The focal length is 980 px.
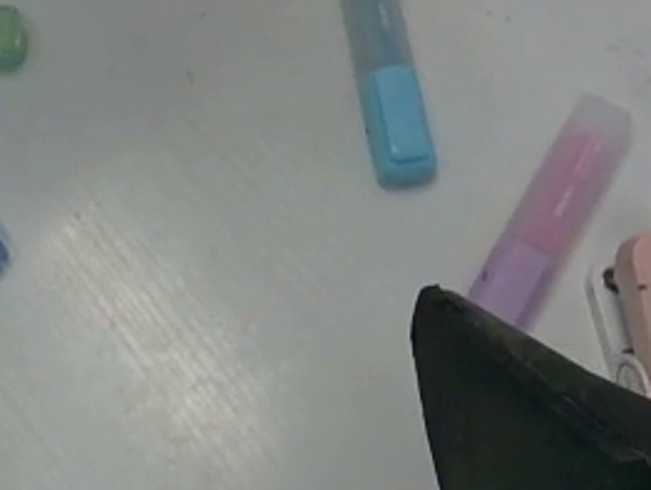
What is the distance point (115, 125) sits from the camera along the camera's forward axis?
395mm

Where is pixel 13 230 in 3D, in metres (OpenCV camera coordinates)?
(-0.124, -0.006, 0.377)

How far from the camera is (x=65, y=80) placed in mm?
400

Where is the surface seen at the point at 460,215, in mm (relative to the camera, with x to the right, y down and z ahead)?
(52, -12, 396)

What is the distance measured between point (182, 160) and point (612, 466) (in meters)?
0.320

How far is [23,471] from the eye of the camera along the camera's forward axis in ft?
1.144

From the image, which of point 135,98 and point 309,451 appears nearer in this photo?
point 309,451

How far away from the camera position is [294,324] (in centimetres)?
37.6

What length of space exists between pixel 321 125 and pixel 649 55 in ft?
0.461

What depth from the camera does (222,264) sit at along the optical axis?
14.98 inches

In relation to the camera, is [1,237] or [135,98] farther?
[135,98]

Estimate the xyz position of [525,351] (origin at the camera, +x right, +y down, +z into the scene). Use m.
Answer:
(0.023, 0.012, 0.120)

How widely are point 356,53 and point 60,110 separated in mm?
126

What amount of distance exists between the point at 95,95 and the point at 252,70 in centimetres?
6.7

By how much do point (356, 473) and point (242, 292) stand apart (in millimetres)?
78

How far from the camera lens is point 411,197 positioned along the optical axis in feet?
1.301

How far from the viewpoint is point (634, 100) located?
41.9 centimetres

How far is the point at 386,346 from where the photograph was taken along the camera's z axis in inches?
14.81

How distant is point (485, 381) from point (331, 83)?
0.301m

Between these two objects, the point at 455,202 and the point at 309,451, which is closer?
the point at 309,451

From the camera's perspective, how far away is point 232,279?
37.9 centimetres
